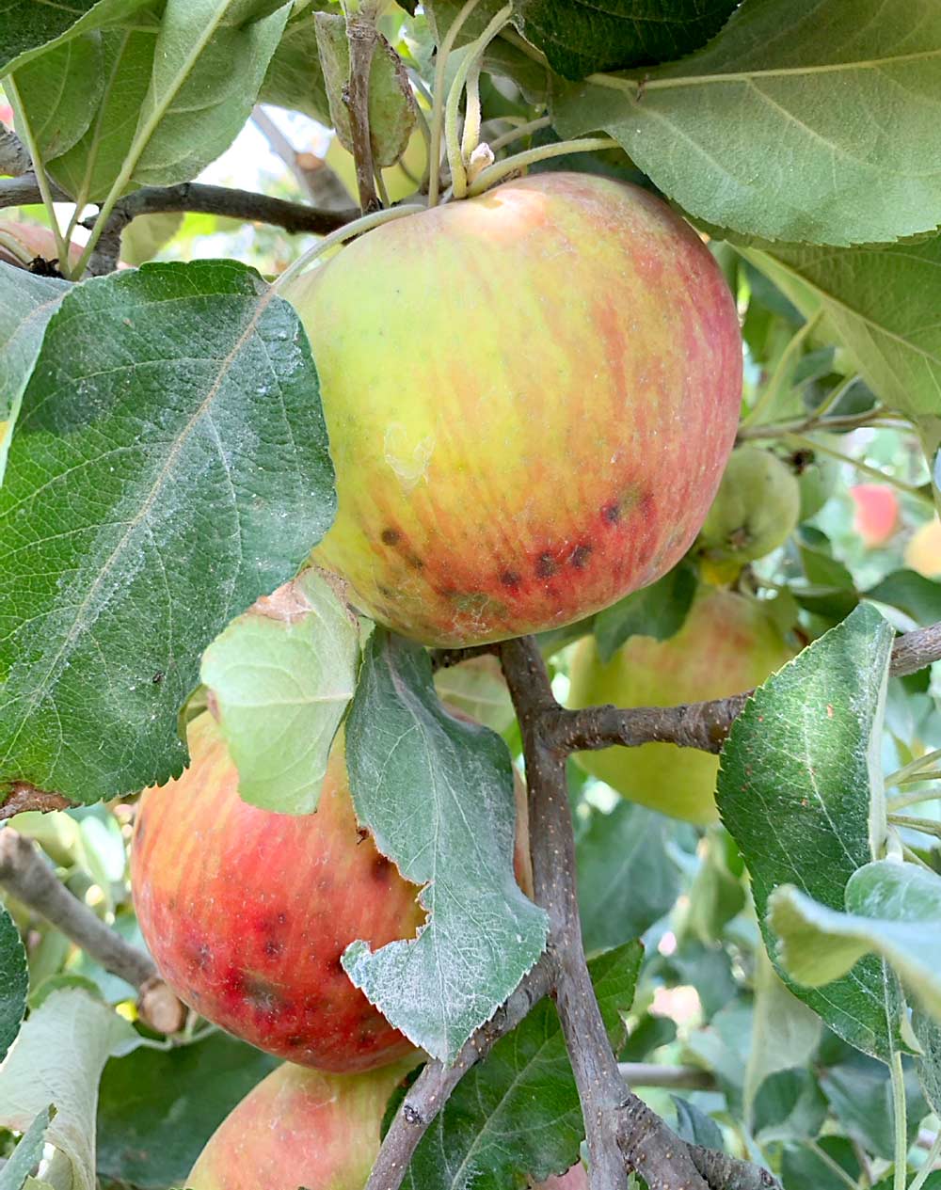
Could you estimate how far point <404, 910> is from the camera?
=> It's roughly 33.6 centimeters from the lens.
What depth does the camera see the green leaf located at <816, 798> at?
=> It's about 30.2 centimeters away.
Between point <256, 828> and the small green fruit located at <669, 681>, which is further from where the shot was taken?
=> The small green fruit located at <669, 681> lies farther out.
